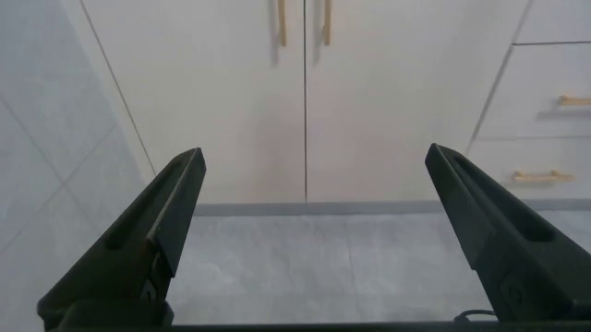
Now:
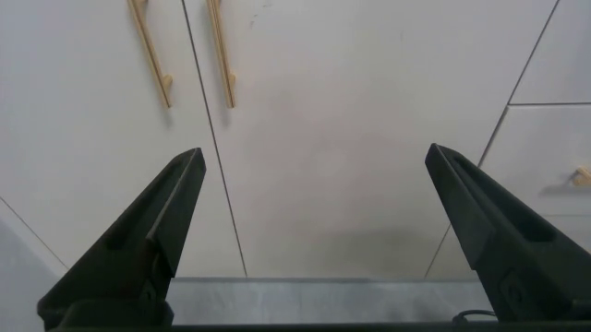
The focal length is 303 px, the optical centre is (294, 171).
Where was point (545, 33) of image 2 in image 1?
out of view
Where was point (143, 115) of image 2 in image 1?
[261, 55]
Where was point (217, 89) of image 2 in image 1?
[315, 36]
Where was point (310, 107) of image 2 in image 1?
[374, 49]
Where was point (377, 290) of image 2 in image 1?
[402, 218]
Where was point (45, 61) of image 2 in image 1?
[208, 15]
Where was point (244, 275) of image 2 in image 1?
[304, 200]
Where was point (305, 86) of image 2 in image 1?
[372, 33]
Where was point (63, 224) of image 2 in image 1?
[176, 148]
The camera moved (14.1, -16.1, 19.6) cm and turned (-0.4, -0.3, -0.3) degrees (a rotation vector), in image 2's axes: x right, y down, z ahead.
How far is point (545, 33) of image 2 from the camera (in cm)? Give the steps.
Same point in image 1: out of view, so can't triangulate
Estimated depth ≈ 32.9 cm
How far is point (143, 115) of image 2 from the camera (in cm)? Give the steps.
Same point in image 1: (261, 55)
Lens distortion: small
Without the rotation = (261, 55) rotated by (0.4, 0.3, 0.3) degrees = (263, 52)
Parallax in x = 263 - 143 = 120 px
Pixels from centre = 263 - 294 = -31 px
Depth = (focal length * move right - pixels from centre * move ahead) / parallax = (303 * 14.1 - (-31) * 19.6) / 120 = (4272.3 - (-607.6)) / 120 = 4879.9 / 120 = 40.7 cm
